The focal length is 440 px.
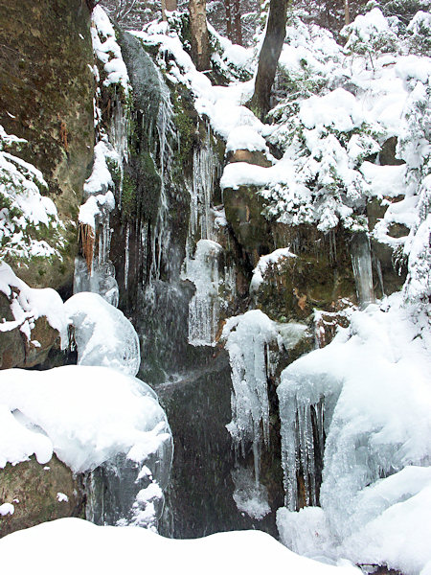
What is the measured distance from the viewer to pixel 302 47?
35.4 feet

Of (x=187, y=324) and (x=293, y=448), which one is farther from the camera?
(x=187, y=324)

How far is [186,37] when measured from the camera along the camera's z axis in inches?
409

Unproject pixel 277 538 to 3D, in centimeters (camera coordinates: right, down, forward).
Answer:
(95, 386, 670)

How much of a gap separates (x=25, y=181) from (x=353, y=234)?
5294mm

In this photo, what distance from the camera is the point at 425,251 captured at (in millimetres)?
4637

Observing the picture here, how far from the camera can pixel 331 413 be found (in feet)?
17.5

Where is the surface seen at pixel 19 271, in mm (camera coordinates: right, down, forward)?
(-2252, -182, 5008)

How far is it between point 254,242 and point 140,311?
2.41 meters

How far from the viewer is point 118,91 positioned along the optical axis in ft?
23.9

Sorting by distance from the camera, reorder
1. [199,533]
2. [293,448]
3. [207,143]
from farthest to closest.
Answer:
[207,143]
[199,533]
[293,448]

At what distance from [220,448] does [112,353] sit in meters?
3.97

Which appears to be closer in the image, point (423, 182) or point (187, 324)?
point (423, 182)

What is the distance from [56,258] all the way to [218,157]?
4.59 metres

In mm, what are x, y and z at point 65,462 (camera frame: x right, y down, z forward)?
(-1170, 1364, 3398)

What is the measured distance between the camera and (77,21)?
21.2ft

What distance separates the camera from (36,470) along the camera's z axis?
3232 millimetres

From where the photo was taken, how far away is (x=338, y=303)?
23.7ft

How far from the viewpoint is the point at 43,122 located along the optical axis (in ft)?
18.9

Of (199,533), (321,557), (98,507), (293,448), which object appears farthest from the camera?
(199,533)

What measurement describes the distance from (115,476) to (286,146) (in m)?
7.10

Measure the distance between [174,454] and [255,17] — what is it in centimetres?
1204
